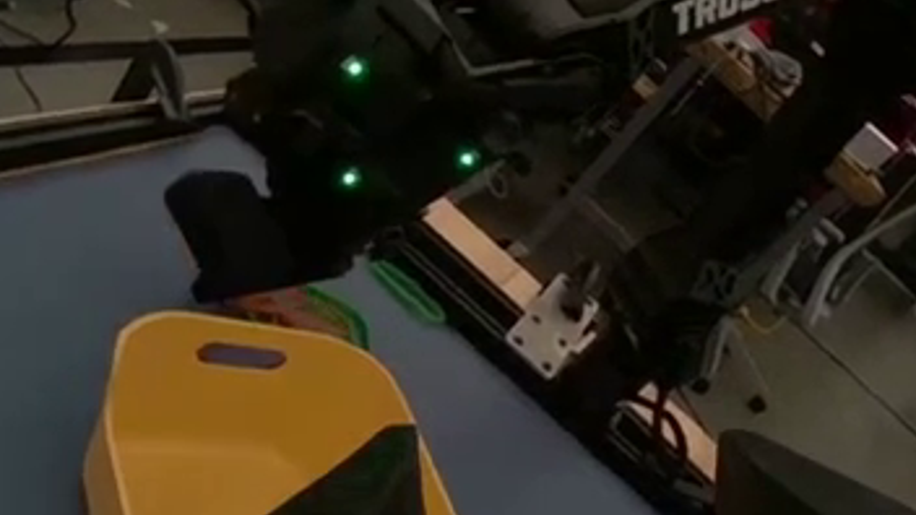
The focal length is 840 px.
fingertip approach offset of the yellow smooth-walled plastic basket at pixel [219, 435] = 292 millimetres
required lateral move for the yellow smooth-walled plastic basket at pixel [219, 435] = left
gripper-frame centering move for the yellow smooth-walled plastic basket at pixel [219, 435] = left 156 millimetres and down 147 millimetres
